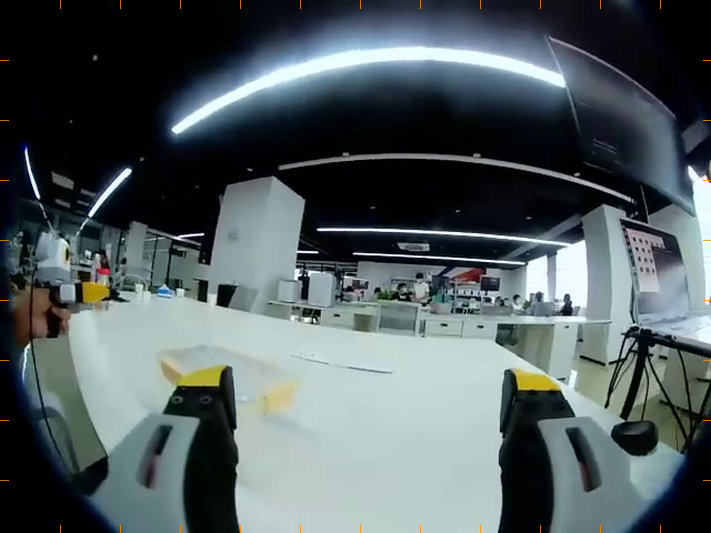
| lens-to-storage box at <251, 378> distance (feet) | 0.8 |
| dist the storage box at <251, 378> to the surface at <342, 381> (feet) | 0.9 |
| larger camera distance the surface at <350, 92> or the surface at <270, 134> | surface at <270, 134> |
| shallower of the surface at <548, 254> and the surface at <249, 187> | surface at <249, 187> |
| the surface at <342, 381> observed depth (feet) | 1.6 |
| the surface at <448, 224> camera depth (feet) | 15.2 |
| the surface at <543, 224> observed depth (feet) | 12.4 |
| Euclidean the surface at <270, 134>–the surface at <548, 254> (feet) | 20.9 |
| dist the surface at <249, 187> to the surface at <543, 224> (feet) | 18.1 |
